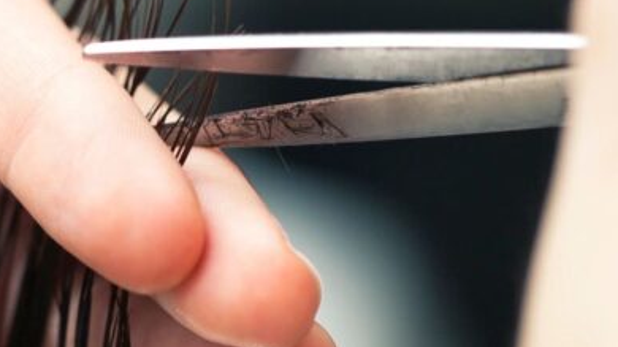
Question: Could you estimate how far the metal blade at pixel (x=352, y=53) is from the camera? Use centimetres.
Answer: 24.7 centimetres

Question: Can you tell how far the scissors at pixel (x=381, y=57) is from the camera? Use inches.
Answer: 9.7 inches

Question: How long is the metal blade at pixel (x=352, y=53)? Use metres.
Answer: 0.061 metres

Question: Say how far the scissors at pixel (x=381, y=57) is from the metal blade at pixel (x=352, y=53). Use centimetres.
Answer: 0.3 centimetres

